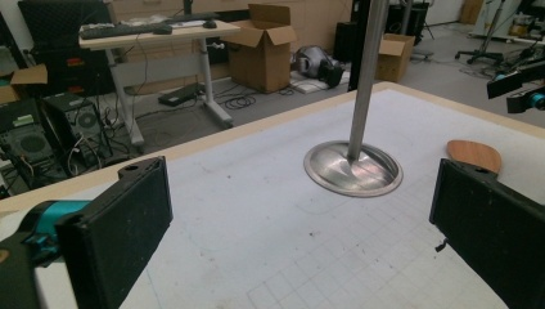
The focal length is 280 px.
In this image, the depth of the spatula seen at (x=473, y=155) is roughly 0.45 m.
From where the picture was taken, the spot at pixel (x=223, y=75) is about 2.76 m away.
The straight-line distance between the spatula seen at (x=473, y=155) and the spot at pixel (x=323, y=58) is 2.33 m.
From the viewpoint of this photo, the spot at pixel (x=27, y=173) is 1.27 m away.
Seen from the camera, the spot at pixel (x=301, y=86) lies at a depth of 2.48 m.
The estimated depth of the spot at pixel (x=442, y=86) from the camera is 2.58 m.
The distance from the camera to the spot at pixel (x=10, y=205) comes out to 0.39 m.
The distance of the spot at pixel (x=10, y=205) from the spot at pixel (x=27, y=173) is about 1.17 m.
